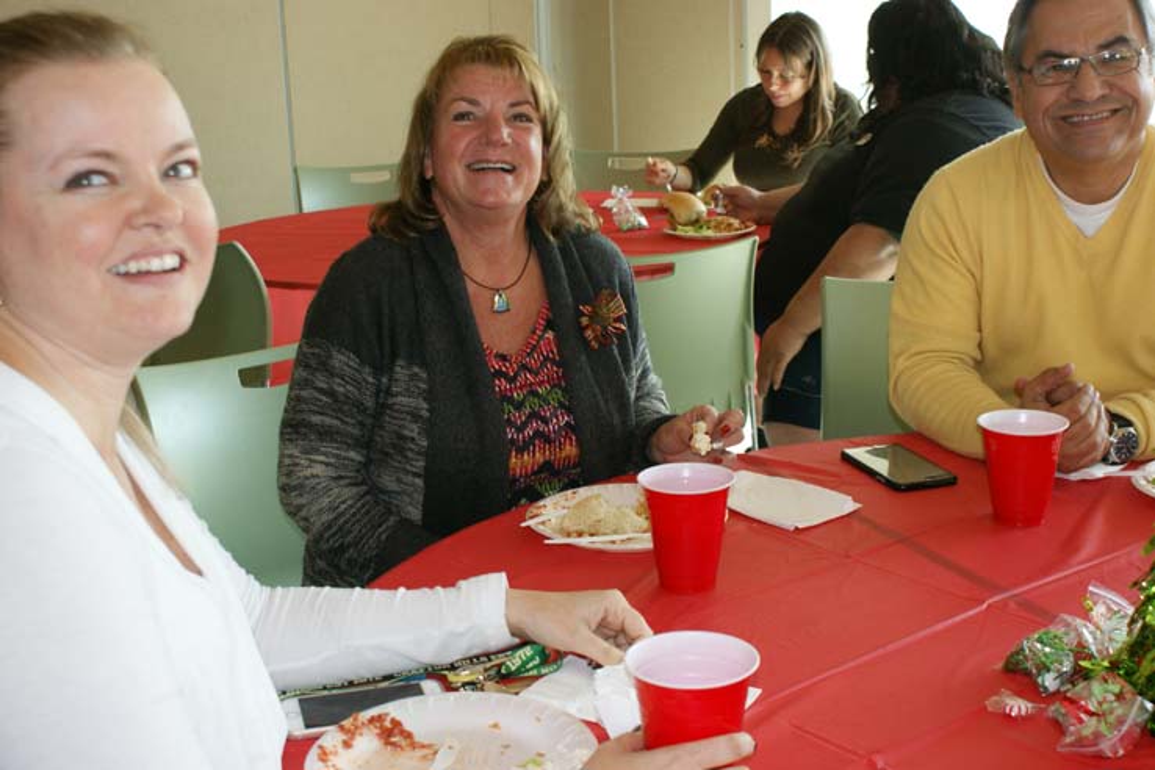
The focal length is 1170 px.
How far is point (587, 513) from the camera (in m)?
1.59
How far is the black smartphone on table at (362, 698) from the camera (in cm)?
112.5
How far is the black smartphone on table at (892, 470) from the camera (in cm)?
169.7
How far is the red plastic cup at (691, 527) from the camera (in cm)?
131.3
